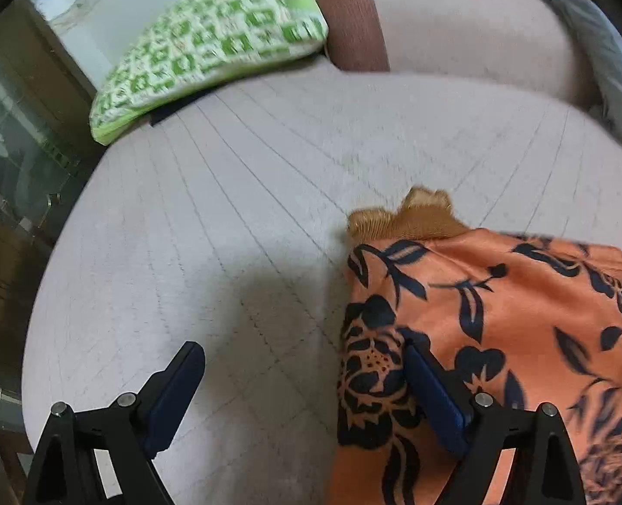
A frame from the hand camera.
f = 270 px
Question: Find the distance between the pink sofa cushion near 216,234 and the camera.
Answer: about 8.6 in

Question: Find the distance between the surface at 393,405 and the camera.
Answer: about 3.5 in

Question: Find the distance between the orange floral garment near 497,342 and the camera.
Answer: about 3.6 in

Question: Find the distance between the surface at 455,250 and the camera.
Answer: about 4.7 in

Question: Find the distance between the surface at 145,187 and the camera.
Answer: about 11.9 in

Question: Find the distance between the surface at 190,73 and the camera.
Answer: about 13.0 in

